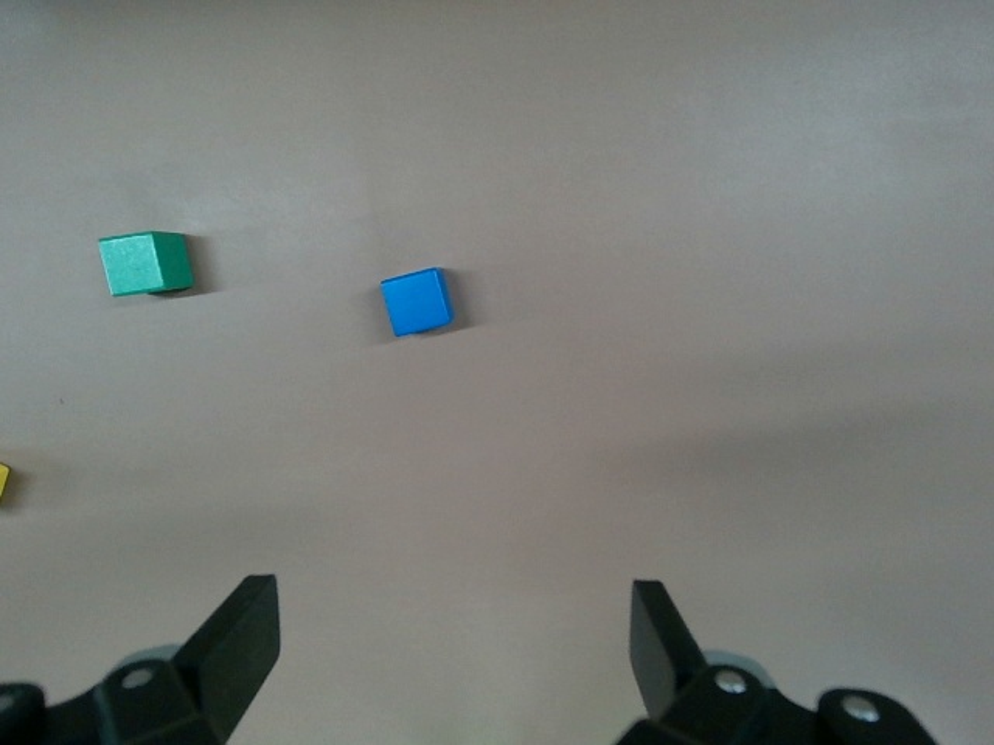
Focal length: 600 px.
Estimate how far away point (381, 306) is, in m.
0.563
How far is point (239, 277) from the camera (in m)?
0.560
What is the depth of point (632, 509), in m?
0.592
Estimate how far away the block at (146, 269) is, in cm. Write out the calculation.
Actual size: about 4.9 cm
Edges: (142, 234), (150, 292)
Apparent size = sqrt((150 - 142)^2 + (292 - 234)^2) = 59 px
Depth = focal length * actual size / apparent size = 600 * 4.9 / 59 = 49.8 cm
